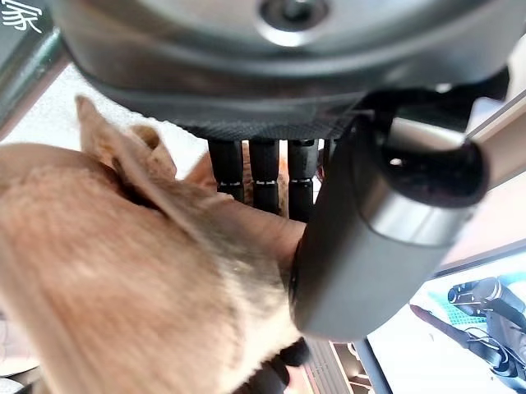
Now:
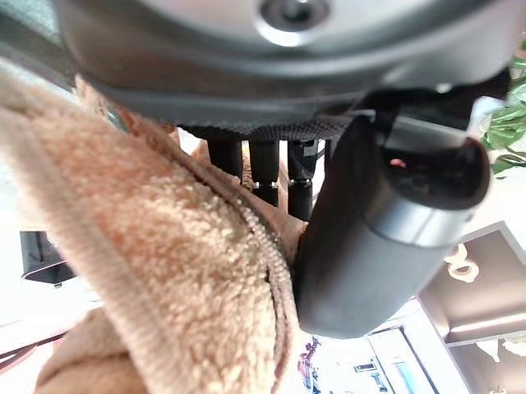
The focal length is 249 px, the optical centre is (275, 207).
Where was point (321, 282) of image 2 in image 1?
on the gripper
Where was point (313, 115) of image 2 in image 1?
on the gripper
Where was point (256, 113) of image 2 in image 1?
on the gripper
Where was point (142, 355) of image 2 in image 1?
out of view
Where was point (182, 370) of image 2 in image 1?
out of view
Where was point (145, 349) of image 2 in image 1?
out of view
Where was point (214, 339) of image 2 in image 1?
out of view
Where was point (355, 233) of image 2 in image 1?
on the gripper
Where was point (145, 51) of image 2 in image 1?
on the gripper
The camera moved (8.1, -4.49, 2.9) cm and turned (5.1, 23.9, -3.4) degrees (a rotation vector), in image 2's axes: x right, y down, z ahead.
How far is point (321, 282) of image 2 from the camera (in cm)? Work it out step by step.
In image 1: it moves with the camera, so can't triangulate
Depth: about 7.7 cm
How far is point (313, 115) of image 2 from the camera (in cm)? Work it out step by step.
In image 1: it moves with the camera, so can't triangulate
Depth: about 6.0 cm
